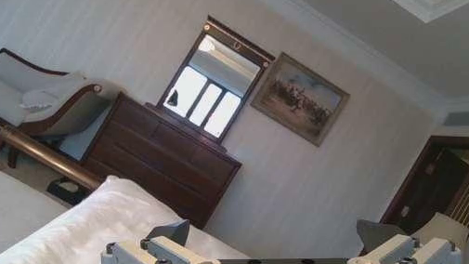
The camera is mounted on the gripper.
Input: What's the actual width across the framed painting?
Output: 0.82 meters
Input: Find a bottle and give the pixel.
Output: Not found
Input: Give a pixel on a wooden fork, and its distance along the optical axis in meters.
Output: No wooden fork visible
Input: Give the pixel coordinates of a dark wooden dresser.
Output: x=161, y=160
